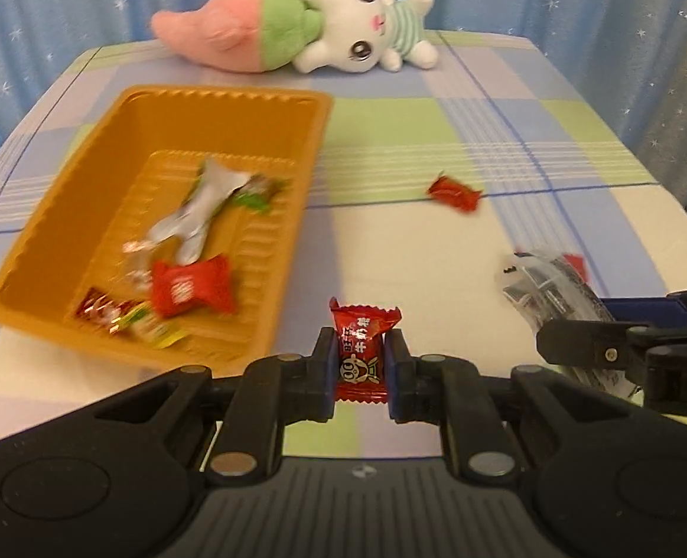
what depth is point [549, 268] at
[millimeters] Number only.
188
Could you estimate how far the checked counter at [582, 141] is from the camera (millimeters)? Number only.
447
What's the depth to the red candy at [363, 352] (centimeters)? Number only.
14.4
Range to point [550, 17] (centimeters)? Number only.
71.0
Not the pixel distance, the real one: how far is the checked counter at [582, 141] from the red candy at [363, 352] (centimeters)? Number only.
44.8
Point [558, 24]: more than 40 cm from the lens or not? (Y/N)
Y
